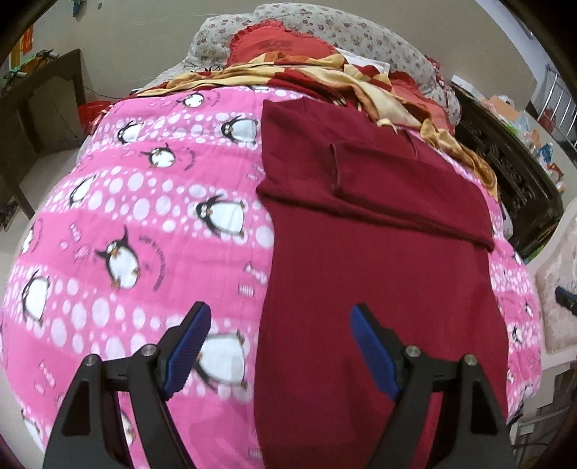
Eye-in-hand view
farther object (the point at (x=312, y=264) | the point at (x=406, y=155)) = point at (x=406, y=155)
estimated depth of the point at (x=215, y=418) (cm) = 12.4
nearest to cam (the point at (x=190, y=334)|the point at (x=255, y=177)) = point at (x=190, y=334)
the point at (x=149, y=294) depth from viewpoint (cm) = 16.0
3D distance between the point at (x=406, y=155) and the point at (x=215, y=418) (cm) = 40.7
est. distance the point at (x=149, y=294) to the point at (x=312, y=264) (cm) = 14.7
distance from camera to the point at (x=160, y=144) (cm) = 24.1
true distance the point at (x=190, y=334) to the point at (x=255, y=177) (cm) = 20.9
